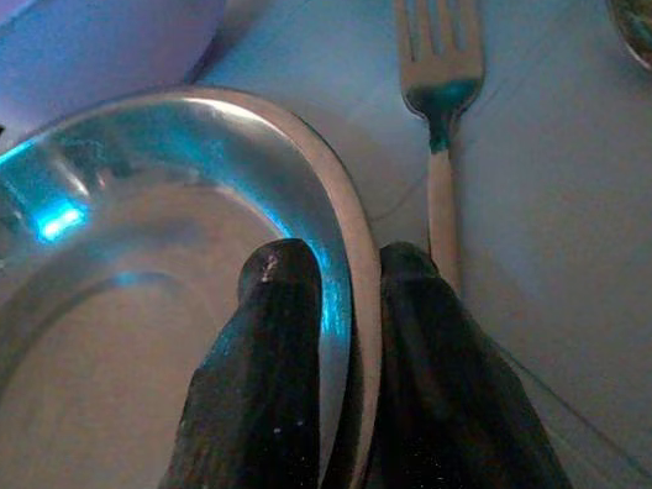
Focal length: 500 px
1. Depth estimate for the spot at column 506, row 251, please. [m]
It's about 0.11 m away.
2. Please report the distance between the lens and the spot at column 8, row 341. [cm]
About 15 cm from the camera.
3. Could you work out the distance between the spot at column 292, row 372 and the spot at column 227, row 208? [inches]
approx 4 in
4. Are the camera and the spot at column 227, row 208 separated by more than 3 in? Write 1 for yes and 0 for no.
1
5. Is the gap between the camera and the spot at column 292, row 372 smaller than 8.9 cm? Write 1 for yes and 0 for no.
1
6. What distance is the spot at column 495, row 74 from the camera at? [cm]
I'd say 14 cm.
